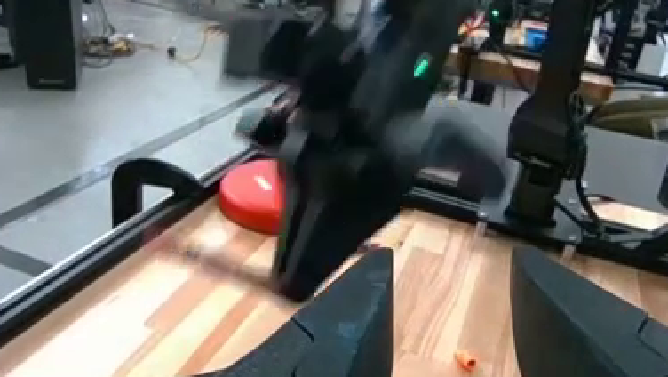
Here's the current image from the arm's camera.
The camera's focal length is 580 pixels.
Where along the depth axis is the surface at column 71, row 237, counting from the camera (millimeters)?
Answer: 2203 millimeters
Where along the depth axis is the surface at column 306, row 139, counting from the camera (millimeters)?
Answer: 295 millimeters
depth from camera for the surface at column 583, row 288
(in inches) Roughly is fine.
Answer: 3 inches
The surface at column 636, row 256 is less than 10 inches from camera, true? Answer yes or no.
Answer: no
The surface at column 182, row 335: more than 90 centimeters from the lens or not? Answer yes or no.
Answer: no
